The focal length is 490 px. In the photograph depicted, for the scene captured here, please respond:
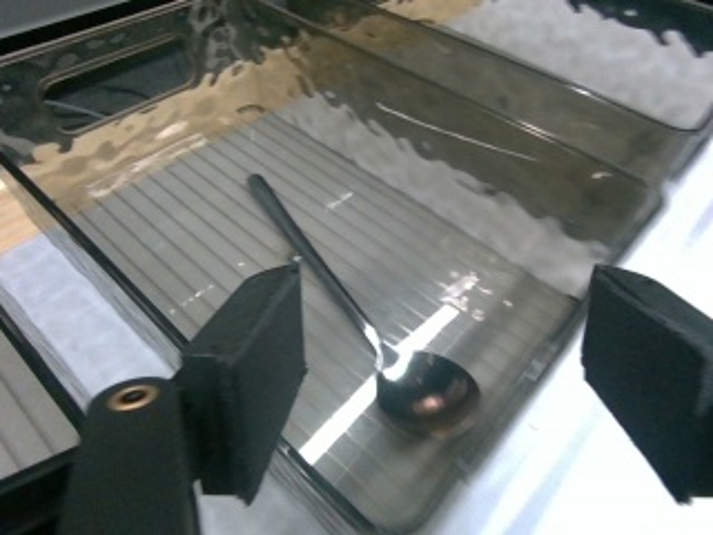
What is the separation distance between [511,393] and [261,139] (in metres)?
0.216

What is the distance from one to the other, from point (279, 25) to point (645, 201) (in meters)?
0.211

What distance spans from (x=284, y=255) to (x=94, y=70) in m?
0.135

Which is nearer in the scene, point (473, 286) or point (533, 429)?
point (533, 429)

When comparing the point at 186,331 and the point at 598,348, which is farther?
the point at 186,331

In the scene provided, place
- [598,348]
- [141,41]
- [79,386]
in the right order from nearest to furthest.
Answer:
1. [598,348]
2. [79,386]
3. [141,41]

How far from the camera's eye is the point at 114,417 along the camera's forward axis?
6.5 cm

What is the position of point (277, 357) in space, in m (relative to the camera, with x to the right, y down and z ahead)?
(-0.014, 0.016, 0.087)

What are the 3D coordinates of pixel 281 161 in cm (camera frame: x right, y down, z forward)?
(-4.5, -6.4, 29.9)

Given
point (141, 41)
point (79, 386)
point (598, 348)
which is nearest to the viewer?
point (598, 348)

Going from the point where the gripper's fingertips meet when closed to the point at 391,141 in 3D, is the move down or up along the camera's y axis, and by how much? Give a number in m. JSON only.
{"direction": "up", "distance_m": 0.075}

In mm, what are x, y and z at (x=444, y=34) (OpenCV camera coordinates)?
(46, -121, 246)

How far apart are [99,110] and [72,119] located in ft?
0.046

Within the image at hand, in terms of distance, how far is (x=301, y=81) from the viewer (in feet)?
0.936

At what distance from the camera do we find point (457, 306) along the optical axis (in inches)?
9.03

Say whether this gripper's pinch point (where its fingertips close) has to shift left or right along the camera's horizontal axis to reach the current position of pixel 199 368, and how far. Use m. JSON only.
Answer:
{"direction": "left", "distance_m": 0.042}

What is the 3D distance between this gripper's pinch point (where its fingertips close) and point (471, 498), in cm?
10.3

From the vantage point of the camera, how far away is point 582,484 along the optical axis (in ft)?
0.578

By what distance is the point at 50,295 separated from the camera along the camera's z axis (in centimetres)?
24.0

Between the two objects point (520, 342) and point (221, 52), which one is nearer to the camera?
point (520, 342)

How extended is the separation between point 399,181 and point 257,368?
0.688 feet

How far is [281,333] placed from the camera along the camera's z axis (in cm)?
9.0

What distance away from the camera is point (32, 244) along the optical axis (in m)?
0.260

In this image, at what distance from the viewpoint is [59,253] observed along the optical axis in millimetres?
256

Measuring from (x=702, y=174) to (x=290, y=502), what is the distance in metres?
0.305

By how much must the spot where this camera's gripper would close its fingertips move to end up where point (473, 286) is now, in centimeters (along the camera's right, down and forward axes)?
(3.8, 0.2, 12.4)

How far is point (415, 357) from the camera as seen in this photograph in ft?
0.641
